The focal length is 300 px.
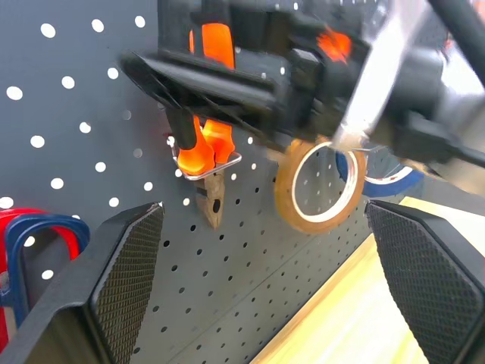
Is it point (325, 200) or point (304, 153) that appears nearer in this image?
point (304, 153)

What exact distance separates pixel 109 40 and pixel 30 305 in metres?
0.15

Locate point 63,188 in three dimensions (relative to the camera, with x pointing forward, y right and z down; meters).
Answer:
(0.164, -0.099, 0.003)

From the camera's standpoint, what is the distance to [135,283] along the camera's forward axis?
0.251ft

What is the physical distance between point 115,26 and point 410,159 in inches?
6.39

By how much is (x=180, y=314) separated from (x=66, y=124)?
0.18m

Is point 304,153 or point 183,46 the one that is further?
point 304,153

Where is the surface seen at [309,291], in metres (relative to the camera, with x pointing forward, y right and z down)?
(0.398, 0.089, 0.144)

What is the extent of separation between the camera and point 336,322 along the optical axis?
36.3 cm

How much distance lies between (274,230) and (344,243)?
0.18 meters

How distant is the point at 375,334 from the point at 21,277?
0.35m

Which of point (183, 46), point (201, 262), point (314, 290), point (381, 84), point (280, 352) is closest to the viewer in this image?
point (381, 84)

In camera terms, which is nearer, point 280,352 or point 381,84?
point 381,84

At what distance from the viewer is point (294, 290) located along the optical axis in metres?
0.37

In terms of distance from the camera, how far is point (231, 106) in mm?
118

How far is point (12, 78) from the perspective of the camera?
0.454 feet

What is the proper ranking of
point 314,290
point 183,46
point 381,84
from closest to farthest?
point 381,84, point 183,46, point 314,290

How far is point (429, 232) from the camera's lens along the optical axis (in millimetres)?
74

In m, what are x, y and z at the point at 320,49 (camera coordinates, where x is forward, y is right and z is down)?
(0.124, 0.032, -0.056)

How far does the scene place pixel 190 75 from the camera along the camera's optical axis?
11.3 cm

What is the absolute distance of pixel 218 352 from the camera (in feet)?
1.00

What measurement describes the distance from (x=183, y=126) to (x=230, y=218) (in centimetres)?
12.0

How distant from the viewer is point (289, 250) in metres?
0.34
